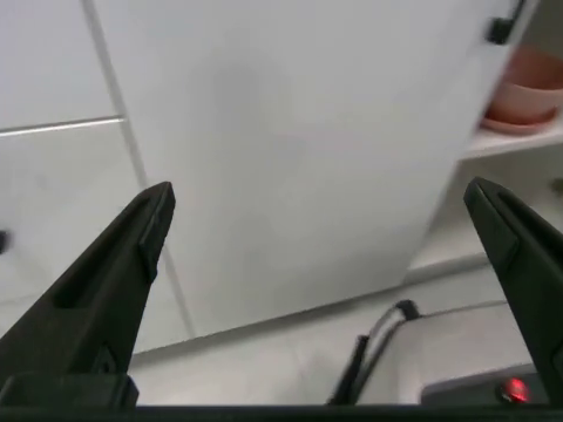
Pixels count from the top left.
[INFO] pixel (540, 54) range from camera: 0.57 m.
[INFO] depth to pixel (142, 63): 0.29 m.
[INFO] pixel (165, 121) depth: 0.33 m.
